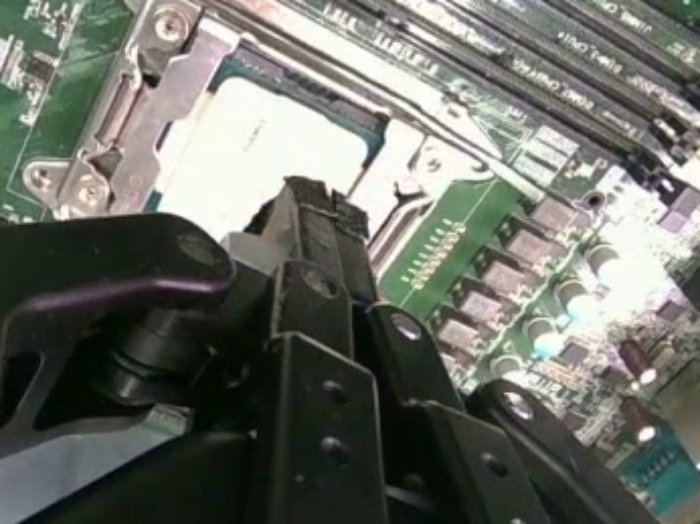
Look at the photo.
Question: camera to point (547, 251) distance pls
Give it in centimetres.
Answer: 21.1 cm

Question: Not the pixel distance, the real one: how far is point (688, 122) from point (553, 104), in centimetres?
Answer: 3.0 cm

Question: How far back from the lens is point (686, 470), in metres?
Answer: 0.250 m

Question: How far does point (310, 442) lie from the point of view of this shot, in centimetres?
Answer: 8.1 cm

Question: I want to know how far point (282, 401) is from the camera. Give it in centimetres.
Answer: 8.5 cm

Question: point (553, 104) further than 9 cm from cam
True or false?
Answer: true

